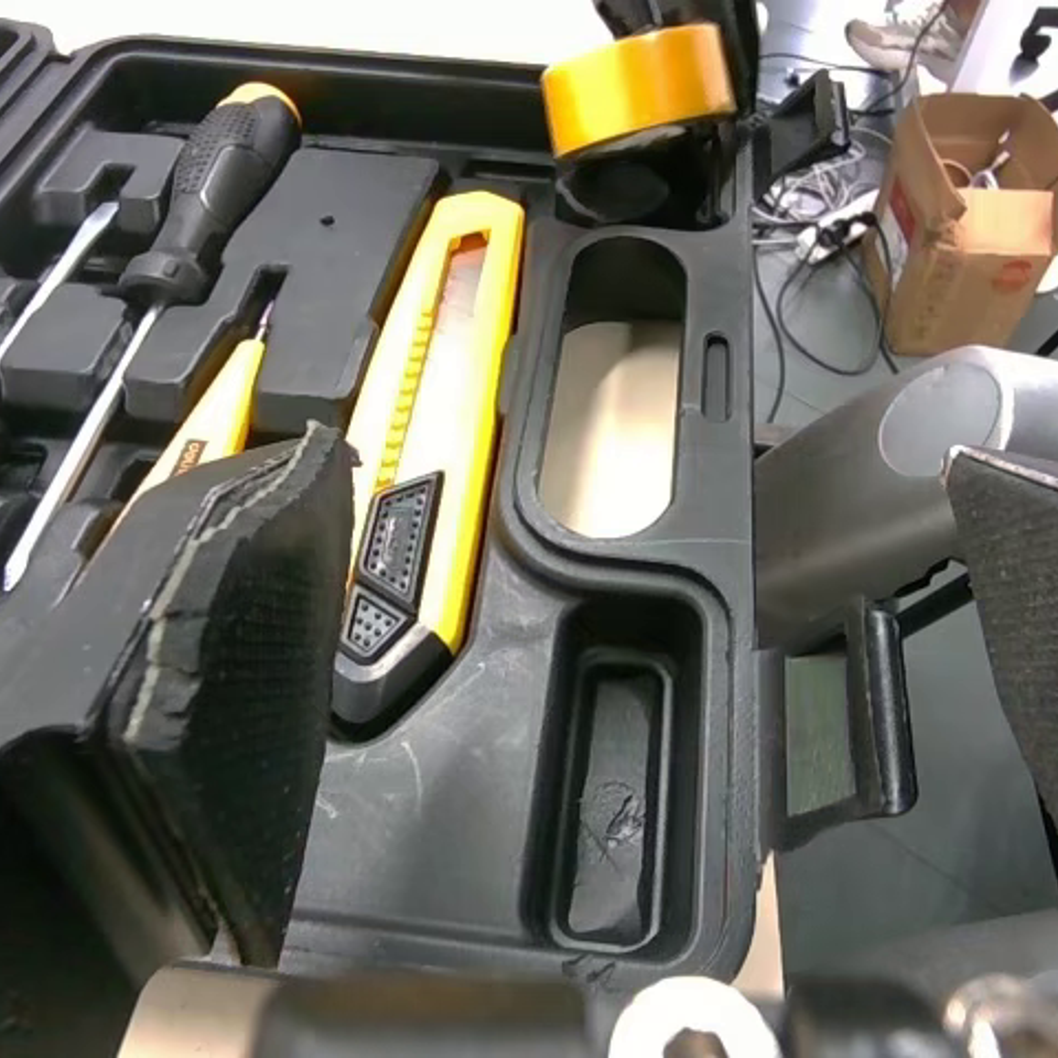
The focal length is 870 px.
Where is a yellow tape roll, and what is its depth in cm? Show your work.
Pixel: (613, 98)
Edges: (548, 111), (725, 67)
Size in the image = sqrt((725 - 548)^2 + (111 - 67)^2) = 182 px
Actual size: about 4.3 cm
Distance from the camera = focal length * actual size / size in the image = 870 * 4.3 / 182 = 20.6 cm
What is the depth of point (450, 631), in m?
0.156
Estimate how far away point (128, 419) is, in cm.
18.7
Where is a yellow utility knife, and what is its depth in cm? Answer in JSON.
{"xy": [424, 424], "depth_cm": 18.4}
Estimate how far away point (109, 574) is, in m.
0.064
